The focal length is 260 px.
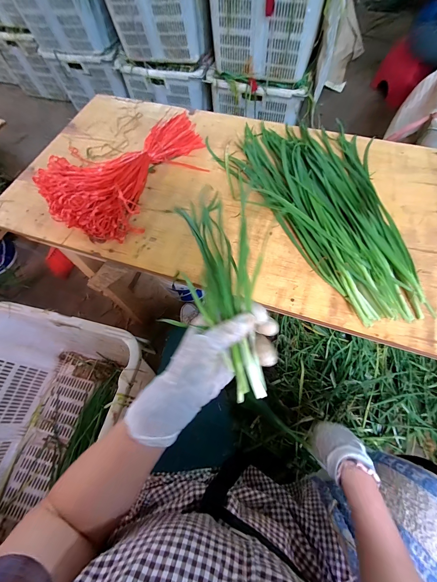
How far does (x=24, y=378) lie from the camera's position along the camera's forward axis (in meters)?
0.868

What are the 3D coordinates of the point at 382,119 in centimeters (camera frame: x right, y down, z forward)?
(112.9, -118.2, 178.4)

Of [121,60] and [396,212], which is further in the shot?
[121,60]

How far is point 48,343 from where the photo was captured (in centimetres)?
91.1

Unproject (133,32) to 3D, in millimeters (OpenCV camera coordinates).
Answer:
(-415, -1273, 1271)

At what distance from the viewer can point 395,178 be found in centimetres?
51.6

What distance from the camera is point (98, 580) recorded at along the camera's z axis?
8.06 inches

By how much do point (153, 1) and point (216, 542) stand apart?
1757 millimetres

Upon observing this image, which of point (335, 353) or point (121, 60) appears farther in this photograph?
point (121, 60)

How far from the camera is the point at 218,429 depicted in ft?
1.590

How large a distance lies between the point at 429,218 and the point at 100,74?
184.6 cm

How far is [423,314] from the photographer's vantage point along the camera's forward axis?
38.3 cm

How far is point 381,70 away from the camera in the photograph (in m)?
1.798

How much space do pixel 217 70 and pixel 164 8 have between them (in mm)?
313

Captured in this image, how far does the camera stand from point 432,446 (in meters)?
0.836

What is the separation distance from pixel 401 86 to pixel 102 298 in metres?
2.290

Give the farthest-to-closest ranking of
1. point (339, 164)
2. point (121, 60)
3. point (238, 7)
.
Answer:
point (121, 60) > point (238, 7) > point (339, 164)

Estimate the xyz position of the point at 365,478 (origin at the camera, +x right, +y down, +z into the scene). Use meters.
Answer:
(0.200, 0.255, 0.351)

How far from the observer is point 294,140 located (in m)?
0.556

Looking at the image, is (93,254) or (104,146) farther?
(104,146)

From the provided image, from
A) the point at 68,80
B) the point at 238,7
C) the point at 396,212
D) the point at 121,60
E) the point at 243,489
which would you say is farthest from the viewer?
the point at 68,80

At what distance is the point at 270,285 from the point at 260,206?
167 millimetres

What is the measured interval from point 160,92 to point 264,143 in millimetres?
1200
